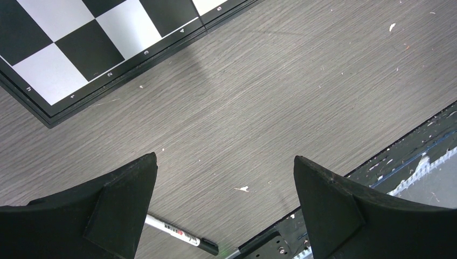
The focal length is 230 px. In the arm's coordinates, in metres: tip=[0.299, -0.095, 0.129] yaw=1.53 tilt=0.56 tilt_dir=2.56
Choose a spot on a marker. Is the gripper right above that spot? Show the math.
Marker: pixel (205, 245)
Spot straight below the gripper: (192, 108)
Offset right in the picture ≈ 0.006 m
Offset up in the picture ≈ -0.205 m
Picture right, in the arm's axes = (cos(yaw), sin(yaw)) = (cos(1.53), sin(1.53)) = (0.041, 0.999)
Picture up, in the arm's axes = (-sin(yaw), cos(yaw)) = (-0.999, 0.041)
Move = offset right * picture right + offset up * picture up = 0.006 * (0.041, 0.999) + (-0.205) * (-0.999, 0.041) = (0.205, -0.002) m
Goal = tip + move = (0.299, -0.095) + (0.205, -0.002) = (0.504, -0.097) m
Length of the move = sqrt(0.205^2 + (-0.002)^2) = 0.205 m
Lined up (within 0.02 m)? 0.205 >= 0.02, so no
